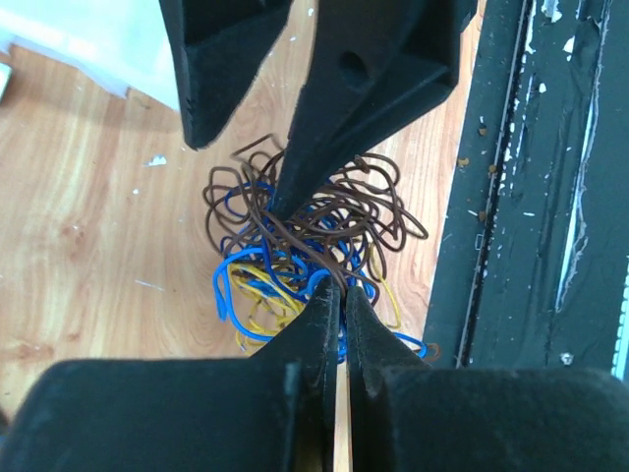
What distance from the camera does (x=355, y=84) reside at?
0.097 m

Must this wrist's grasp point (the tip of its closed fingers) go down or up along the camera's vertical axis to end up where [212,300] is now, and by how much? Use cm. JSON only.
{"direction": "down", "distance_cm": 2.9}

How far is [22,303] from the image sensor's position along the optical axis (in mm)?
325

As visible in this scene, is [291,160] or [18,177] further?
[18,177]

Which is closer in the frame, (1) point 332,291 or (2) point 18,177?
(1) point 332,291

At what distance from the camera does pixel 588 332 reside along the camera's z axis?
0.320m

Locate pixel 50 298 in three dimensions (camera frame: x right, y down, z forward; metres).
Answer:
(-0.194, 0.046, 0.326)

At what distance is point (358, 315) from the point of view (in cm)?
11.0

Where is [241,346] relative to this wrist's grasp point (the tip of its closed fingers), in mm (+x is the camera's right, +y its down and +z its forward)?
(-65, 63, 174)

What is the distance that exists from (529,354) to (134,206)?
326 mm

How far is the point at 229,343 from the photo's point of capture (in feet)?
1.064

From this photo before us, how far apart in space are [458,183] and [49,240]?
320 mm

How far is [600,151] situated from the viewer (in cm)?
32.9

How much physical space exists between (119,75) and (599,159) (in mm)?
359

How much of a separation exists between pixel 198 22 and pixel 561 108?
31.7 cm

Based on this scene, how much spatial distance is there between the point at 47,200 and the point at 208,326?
0.500 ft

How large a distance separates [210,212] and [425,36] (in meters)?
0.245

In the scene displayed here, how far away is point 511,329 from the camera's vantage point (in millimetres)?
325

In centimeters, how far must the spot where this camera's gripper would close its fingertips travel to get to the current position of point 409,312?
19.2

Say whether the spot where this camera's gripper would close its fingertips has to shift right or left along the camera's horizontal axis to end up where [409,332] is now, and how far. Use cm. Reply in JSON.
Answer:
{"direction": "right", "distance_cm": 6.4}

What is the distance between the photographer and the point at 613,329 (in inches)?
12.63

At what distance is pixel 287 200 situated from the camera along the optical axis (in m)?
0.142

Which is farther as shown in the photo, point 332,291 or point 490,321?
point 490,321

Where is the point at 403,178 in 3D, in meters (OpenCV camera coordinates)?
(0.070, -0.045, 0.330)

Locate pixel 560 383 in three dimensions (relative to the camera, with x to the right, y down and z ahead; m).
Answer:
(0.020, 0.012, 0.032)
